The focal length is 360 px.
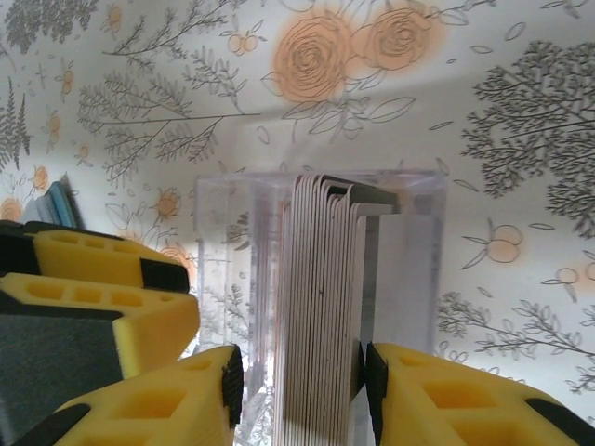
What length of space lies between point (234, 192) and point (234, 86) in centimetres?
5.7

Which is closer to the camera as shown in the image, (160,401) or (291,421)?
(160,401)

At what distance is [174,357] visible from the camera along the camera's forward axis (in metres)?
0.130

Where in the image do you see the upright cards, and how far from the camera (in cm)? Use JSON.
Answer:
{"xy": [316, 308], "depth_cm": 9.1}

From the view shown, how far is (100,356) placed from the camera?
0.107 metres

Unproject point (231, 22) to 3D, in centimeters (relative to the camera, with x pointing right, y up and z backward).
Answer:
(-3.8, 10.9, -19.6)

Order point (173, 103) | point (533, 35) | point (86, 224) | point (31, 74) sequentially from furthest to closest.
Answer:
1. point (31, 74)
2. point (86, 224)
3. point (173, 103)
4. point (533, 35)

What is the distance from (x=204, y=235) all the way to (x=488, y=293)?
147mm

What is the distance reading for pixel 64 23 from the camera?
0.861 feet

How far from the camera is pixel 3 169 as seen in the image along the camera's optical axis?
0.307 m

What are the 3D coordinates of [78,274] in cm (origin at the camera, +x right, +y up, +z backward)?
(-9.2, -2.2, -15.0)

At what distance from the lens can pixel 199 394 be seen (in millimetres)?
66

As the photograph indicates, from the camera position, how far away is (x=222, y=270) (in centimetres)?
20.3

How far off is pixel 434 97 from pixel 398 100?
0.59 inches

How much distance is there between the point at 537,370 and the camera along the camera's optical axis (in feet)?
0.447

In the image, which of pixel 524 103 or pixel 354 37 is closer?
pixel 524 103

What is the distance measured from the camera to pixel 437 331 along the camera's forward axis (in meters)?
0.152

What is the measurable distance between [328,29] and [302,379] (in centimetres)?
15.4
